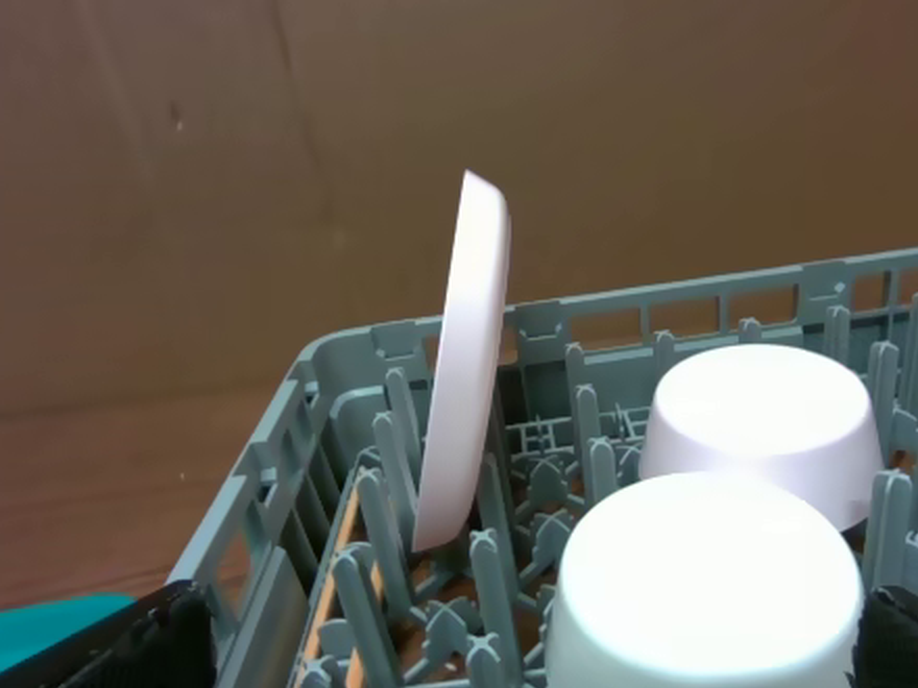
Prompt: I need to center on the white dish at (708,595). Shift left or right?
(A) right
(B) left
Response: (A) right

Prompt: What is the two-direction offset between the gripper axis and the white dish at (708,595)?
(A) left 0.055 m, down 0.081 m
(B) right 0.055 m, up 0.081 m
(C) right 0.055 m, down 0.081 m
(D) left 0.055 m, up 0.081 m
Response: (C) right 0.055 m, down 0.081 m

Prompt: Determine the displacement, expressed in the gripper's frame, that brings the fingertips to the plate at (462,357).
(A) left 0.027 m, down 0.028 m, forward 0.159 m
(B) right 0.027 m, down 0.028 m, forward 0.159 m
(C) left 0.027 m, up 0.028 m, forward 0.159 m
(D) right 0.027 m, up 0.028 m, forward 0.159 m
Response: (A) left 0.027 m, down 0.028 m, forward 0.159 m

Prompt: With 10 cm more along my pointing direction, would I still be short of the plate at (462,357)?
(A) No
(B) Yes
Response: (B) Yes

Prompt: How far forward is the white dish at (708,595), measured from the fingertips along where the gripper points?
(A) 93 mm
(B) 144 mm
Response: (A) 93 mm

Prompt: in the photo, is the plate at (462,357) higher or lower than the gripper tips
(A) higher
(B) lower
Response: (A) higher

